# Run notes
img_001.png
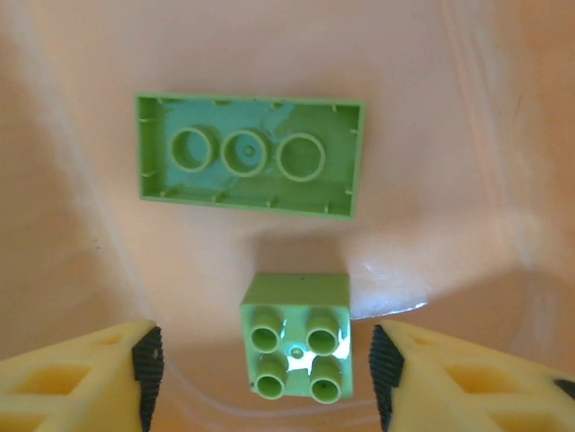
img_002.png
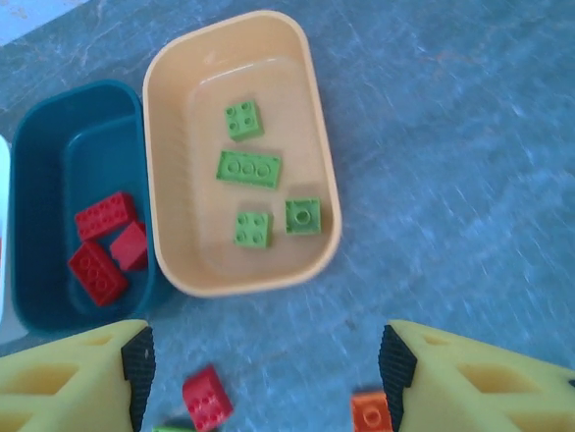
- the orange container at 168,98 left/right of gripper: left
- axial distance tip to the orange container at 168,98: 0.329 metres
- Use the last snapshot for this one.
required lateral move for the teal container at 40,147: left
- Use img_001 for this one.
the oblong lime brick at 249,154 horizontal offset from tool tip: left 0.005 metres
